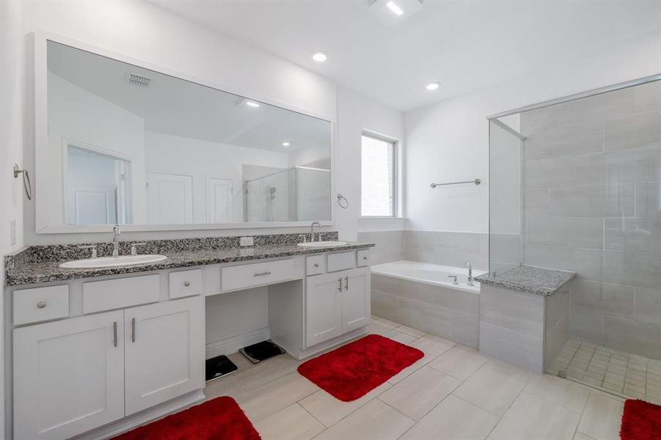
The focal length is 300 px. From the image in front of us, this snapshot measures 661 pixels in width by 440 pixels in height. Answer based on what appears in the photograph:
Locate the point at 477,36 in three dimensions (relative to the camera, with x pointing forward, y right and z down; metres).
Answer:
(2.36, 1.18, -1.47)

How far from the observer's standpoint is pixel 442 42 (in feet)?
8.00

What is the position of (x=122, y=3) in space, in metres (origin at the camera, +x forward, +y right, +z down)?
(1.91, -1.34, -1.40)

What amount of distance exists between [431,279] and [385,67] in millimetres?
2259

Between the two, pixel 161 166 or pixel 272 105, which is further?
pixel 272 105

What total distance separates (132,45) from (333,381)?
2.59 metres

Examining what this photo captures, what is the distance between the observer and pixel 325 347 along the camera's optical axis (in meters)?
2.42

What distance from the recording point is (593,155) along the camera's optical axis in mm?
2490

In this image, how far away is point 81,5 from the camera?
177 cm

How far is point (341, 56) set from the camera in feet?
8.73

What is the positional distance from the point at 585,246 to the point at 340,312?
2175 mm

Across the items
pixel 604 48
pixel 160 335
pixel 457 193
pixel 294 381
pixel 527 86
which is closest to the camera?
pixel 160 335

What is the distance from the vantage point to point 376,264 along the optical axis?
359cm

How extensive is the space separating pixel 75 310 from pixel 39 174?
85 cm

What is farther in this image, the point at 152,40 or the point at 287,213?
the point at 287,213

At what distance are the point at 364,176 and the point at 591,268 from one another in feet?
7.66

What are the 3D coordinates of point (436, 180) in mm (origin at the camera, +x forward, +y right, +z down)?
(3717, 1330, -503)

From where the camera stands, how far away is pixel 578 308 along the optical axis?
8.34 ft

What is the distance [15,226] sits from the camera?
1.45m

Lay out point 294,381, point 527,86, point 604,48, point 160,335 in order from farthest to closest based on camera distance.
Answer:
point 527,86, point 604,48, point 294,381, point 160,335

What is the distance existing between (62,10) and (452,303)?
3370 mm

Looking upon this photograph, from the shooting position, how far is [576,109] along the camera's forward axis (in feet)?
8.11

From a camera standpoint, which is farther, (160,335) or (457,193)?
(457,193)
